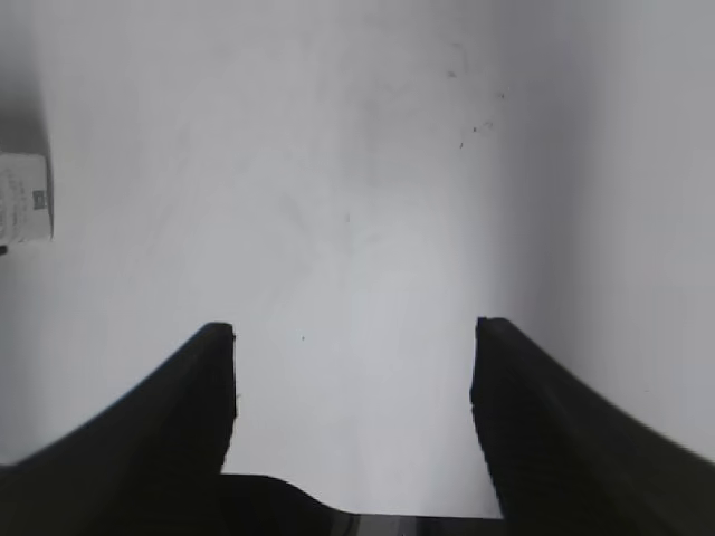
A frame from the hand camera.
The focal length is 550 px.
- Looking at this photo, what's the depth of the surface at x=355, y=400, in meters? Return JSON.
- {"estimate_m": 0.342}
- Please determine how far apart the surface at x=302, y=395 and the surface at x=636, y=24 are. Use meters. Return JSON.
- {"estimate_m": 0.280}
- Depth to the surface at x=302, y=395, please. Use meters. Return JSON.
- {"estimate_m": 0.346}
- Depth estimate for the surface at x=549, y=299, please. Use meters. Return JSON.
- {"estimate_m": 0.313}
- Checking: how far is the surface at x=549, y=299 from the surface at x=208, y=56, in meters? Return JSON.
- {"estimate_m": 0.239}
- please estimate depth for the surface at x=96, y=124
Use meters. Return JSON.
- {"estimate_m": 0.332}
- Let me know the depth of the surface at x=587, y=238. Use meters. Return JSON.
- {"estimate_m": 0.303}
